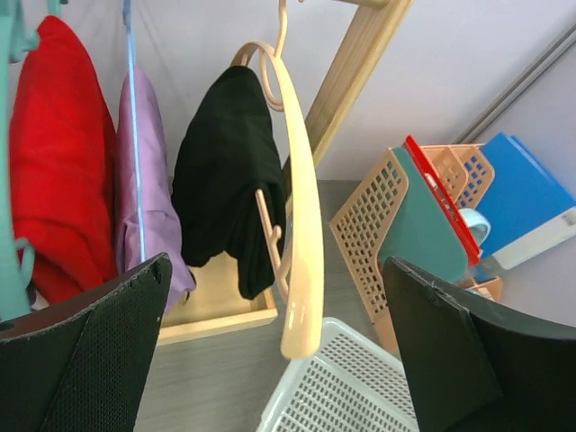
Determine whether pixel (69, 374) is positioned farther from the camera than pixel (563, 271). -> Nope
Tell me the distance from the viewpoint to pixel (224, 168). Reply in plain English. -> 35.9 cm.
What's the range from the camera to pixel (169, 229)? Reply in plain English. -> It's 34.9 cm away.
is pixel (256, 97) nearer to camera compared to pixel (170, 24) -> Yep
